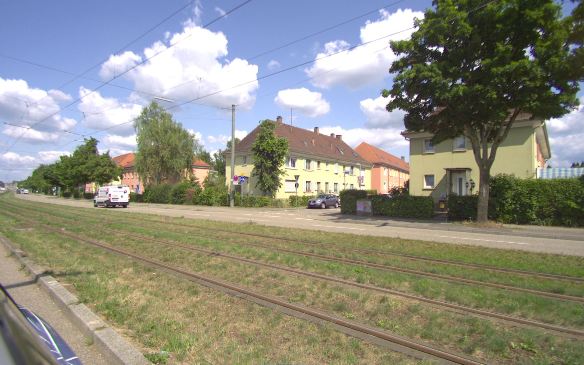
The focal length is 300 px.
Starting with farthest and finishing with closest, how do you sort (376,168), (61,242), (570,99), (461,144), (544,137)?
(376,168) → (544,137) → (461,144) → (570,99) → (61,242)

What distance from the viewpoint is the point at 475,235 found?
10519 millimetres

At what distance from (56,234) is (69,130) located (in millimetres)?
14554

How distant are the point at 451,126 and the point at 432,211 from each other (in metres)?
5.55

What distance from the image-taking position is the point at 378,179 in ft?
189

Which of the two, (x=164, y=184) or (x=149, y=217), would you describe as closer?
(x=149, y=217)

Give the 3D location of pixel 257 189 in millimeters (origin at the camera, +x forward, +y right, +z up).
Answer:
(35984, -3611, -899)

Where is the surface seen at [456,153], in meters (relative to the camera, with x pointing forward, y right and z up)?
(23.01, 12.79, 2.08)

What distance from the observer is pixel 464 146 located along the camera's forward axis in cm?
2268

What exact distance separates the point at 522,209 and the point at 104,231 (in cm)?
1969

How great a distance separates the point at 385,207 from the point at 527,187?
7807 mm

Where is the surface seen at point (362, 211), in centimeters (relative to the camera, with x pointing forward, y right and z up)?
(2176, 538, -209)

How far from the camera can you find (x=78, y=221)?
14.5m

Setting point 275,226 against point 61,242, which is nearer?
point 61,242

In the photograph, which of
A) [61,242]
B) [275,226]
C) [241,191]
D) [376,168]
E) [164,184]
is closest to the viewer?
[61,242]

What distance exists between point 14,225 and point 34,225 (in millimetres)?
664

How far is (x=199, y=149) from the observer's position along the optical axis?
49.4m

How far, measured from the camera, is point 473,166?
2221 centimetres

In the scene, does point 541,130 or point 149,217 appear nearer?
point 149,217

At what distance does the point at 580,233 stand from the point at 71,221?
21.8 metres

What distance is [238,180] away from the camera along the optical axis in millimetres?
30785

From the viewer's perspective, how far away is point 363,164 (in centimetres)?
5112

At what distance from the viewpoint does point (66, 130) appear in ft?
68.7
